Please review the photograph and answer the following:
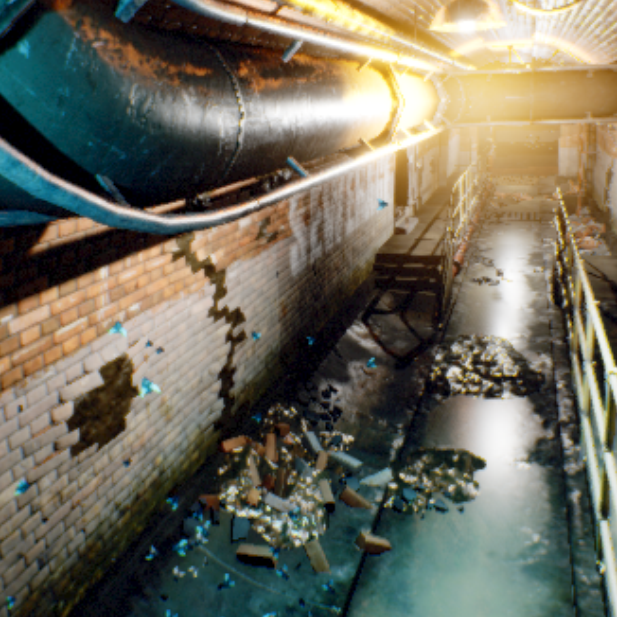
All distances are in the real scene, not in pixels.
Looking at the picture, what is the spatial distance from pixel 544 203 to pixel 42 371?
1968cm

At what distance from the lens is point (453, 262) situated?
39.8 feet

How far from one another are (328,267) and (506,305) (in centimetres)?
427

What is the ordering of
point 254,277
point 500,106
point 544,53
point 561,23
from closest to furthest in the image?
1. point 500,106
2. point 254,277
3. point 561,23
4. point 544,53

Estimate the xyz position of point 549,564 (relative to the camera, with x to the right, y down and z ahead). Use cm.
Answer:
(202, 209, 530)

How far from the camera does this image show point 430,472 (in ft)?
21.5

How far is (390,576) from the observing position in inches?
208

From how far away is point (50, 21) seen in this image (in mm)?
935

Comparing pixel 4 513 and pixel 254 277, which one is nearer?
pixel 4 513

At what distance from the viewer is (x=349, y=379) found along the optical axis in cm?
807

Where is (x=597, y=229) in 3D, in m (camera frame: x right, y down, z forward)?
(7.13, -2.00, 14.61)

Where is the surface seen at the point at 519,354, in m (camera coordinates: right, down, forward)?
(3.16, 0.63, 9.12)

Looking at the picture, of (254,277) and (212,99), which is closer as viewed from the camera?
(212,99)

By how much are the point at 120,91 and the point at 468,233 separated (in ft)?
47.6

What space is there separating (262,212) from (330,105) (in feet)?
13.3

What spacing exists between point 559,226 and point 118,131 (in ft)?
30.0

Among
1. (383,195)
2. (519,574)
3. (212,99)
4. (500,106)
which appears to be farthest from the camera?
(383,195)

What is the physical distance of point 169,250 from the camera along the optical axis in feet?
15.3

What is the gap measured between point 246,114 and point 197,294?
12.3ft

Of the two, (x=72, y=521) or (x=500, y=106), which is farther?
(x=500, y=106)

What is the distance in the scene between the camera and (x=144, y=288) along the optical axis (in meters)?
4.49

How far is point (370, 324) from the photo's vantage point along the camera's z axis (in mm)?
9663

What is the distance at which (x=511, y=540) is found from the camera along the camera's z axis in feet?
18.3
